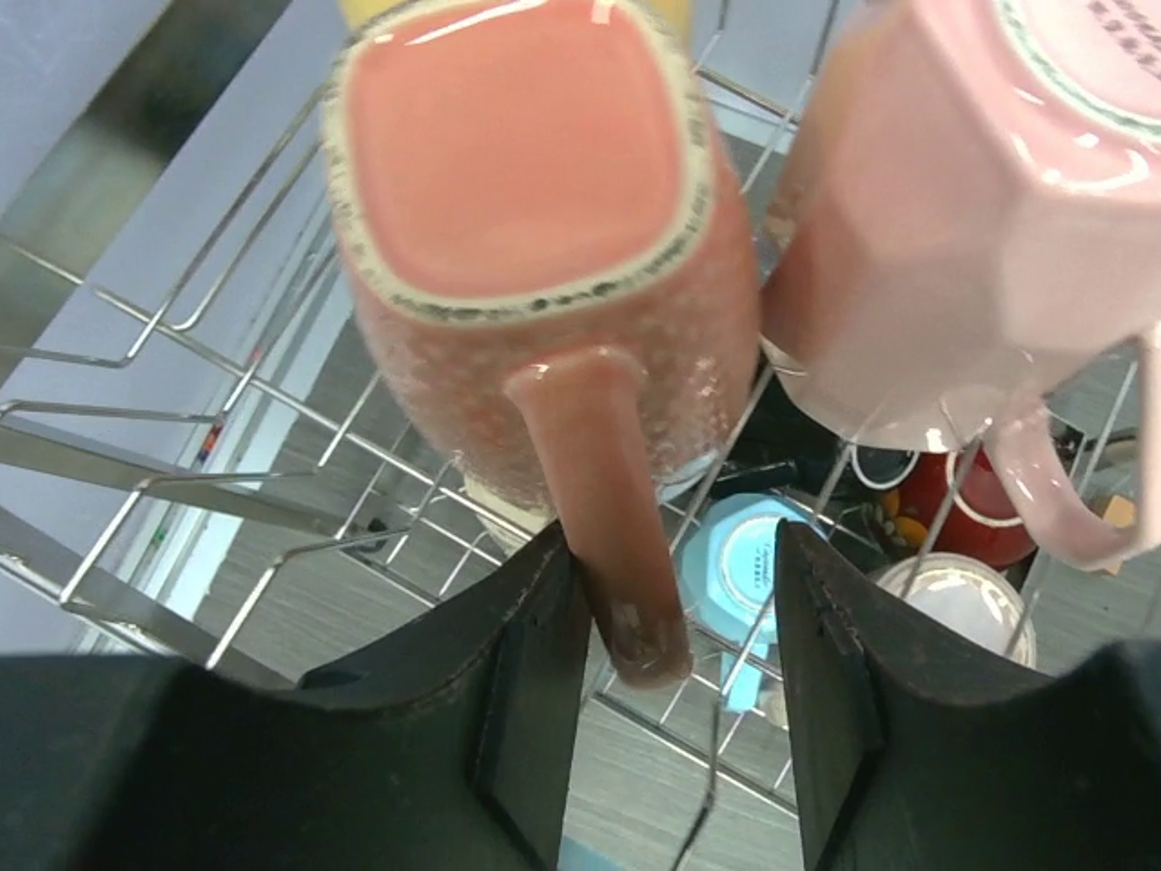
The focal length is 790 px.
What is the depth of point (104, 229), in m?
0.20
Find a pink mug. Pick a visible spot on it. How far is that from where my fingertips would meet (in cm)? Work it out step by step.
Where the fingertips would meet: pixel (681, 534), depth: about 14.9 cm
Pink mug: pixel (543, 216), depth: about 9.9 cm
Forward = object depth - fingertip depth = 9.9 - 14.9 = -5.0 cm
Right of the fingertips: about -1.7 cm
Down from the fingertips: about -4.6 cm
Distance = sqrt(forward^2 + right^2 + down^2) = sqrt((-5.0)^2 + (-1.7)^2 + (-4.6)^2) = 7.0 cm
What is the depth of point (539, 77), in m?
0.10
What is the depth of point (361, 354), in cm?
55.3
